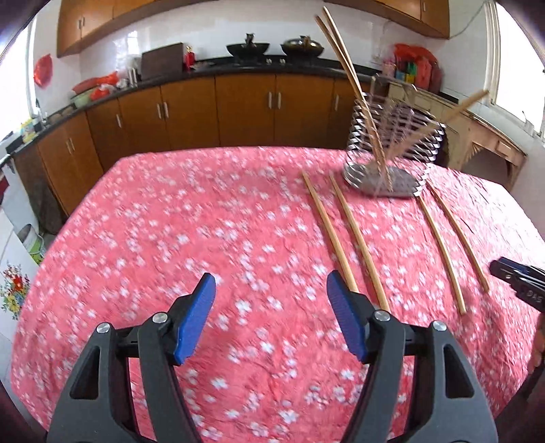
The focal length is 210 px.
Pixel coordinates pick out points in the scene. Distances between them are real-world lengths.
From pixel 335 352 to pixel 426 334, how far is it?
0.289ft

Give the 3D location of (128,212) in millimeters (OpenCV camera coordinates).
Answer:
(-194, -12, 236)

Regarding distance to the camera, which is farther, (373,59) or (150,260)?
(373,59)

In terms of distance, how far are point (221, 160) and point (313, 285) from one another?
0.841ft

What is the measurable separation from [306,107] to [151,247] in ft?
4.290

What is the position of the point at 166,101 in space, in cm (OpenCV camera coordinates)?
(-69.1, -78.9, 109.2)

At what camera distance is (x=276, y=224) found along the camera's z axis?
9.01 inches

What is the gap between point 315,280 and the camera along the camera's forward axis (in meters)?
0.177

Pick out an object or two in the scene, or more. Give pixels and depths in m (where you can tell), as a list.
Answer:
- red floral tablecloth (204, 222): 0.228 m
- metal wire utensil holder (392, 150)

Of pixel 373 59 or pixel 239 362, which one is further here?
pixel 373 59

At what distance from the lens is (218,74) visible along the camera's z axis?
1.018 m

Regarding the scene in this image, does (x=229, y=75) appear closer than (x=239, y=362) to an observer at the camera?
No

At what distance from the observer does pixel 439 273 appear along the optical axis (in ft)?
0.576

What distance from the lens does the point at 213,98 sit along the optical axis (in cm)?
112.8

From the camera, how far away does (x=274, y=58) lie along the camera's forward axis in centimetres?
122.7

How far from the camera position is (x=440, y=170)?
377 mm

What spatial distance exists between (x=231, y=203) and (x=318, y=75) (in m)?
1.230

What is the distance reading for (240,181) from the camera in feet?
0.948
